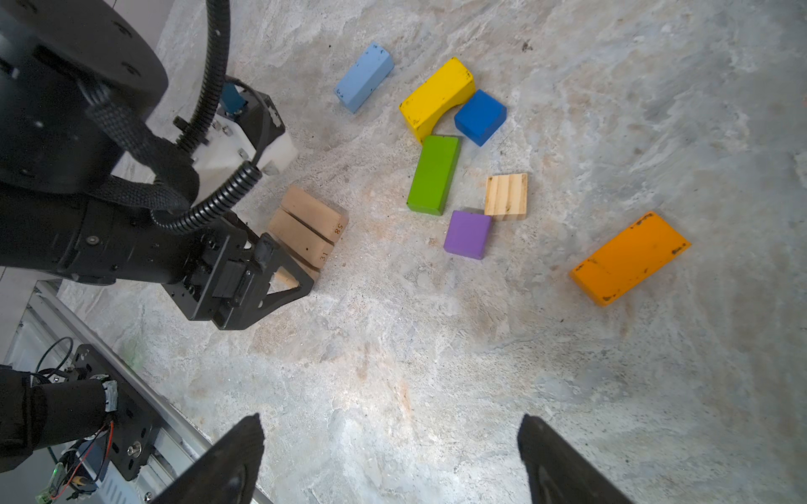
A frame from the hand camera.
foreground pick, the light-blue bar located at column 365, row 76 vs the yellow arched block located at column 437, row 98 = yellow arched block
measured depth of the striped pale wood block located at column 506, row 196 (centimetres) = 21.2
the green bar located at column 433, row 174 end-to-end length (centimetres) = 6.4
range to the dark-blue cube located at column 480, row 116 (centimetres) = 22.9
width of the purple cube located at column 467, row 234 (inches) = 1.2
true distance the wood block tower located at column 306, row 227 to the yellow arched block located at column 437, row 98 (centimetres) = 16.0
